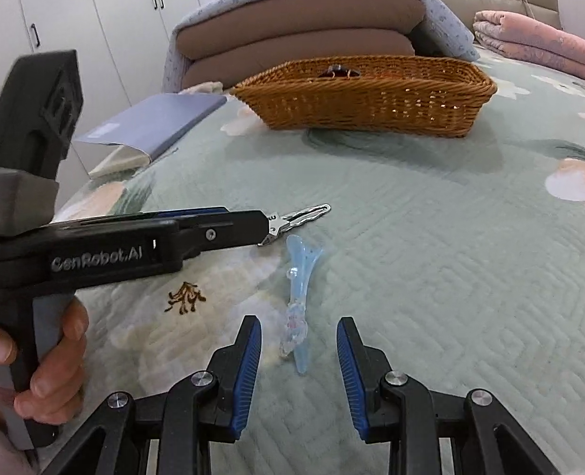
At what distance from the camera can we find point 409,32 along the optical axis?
58.1 cm

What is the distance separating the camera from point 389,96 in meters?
0.23

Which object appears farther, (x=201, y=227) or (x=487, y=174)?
(x=487, y=174)

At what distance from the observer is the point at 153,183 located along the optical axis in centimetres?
30.8

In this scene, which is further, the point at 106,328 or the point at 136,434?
the point at 106,328

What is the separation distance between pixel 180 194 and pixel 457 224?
0.24 m

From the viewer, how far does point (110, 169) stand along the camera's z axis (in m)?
0.40

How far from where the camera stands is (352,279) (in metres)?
0.15

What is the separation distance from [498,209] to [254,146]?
9.91 inches

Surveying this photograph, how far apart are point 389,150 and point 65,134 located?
0.25m

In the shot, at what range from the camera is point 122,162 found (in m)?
0.39

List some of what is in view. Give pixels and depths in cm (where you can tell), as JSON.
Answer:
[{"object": "light blue plastic hair clip", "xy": [298, 304], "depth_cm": 14.1}, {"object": "pink blanket", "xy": [539, 43]}, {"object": "blue book", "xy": [155, 124], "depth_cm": 42.3}]

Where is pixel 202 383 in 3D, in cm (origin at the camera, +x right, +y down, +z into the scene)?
(-2.7, 4.2, 7.4)

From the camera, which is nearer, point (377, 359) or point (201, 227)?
point (377, 359)

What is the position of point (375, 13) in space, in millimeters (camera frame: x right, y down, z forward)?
(186, -523, 497)

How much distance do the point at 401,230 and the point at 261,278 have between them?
9.0 centimetres

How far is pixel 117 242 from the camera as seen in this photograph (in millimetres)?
84

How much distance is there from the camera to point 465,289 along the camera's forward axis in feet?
0.42
